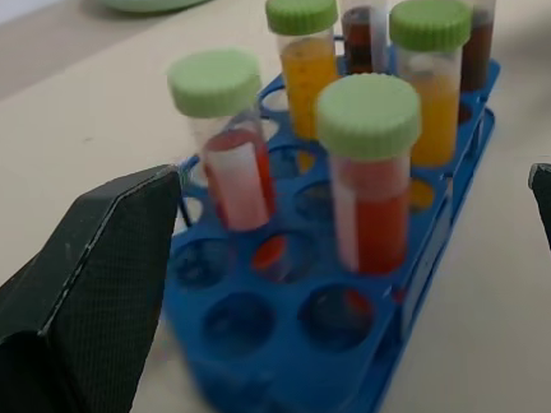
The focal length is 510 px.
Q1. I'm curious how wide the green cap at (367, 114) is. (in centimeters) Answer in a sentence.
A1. To grasp the green cap at (367, 114), the gripper must open about 3.2 cm.

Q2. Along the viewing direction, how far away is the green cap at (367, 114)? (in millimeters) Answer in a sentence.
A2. The depth of the green cap at (367, 114) is 159 mm.

